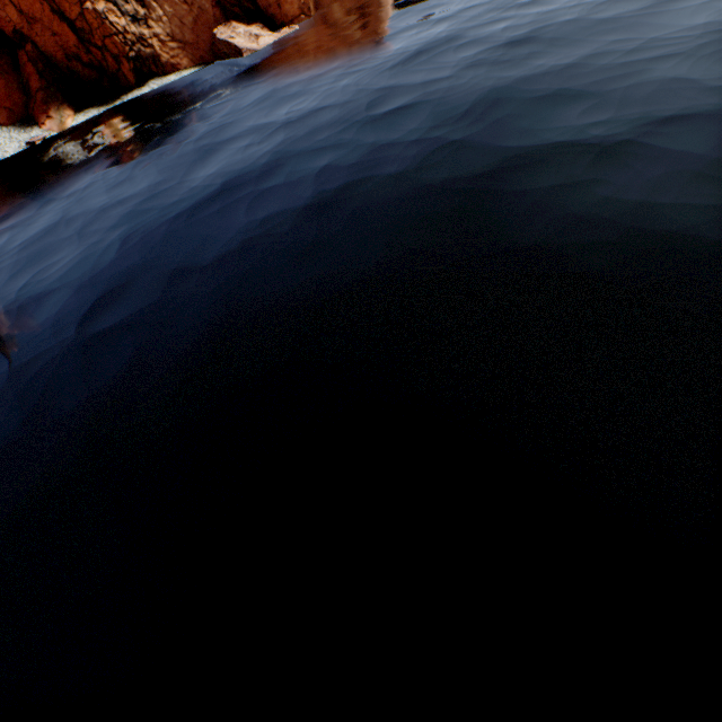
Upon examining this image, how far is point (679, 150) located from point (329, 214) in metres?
13.3

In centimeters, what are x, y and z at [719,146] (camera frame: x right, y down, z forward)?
(1261, -757, 1271)

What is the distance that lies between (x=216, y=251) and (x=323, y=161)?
26.2 feet

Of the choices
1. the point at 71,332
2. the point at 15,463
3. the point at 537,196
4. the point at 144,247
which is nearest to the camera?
the point at 15,463

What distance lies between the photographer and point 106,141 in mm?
33750

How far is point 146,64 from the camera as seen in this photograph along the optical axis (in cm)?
4425

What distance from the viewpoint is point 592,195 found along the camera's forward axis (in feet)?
41.7

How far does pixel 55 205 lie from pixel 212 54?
3340 cm

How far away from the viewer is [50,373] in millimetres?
13836

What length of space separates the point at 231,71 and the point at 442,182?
38.3 metres

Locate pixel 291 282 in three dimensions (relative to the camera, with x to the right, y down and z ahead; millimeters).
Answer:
(-2646, -2990, 13766)

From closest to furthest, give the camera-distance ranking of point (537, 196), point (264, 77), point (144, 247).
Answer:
1. point (537, 196)
2. point (144, 247)
3. point (264, 77)

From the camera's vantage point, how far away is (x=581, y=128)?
15.6 metres

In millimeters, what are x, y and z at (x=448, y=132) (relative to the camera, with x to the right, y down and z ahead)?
(4439, -11598, 18328)

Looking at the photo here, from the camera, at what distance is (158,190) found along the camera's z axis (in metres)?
23.0

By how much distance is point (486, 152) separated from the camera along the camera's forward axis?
16.2 metres

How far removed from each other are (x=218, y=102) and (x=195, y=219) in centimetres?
2158

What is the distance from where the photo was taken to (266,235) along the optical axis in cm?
1636

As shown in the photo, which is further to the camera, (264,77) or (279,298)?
(264,77)

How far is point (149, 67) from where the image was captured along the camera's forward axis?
146ft

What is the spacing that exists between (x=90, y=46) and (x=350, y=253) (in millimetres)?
53067

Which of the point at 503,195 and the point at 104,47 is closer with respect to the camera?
the point at 503,195

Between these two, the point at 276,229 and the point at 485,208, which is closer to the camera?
the point at 485,208
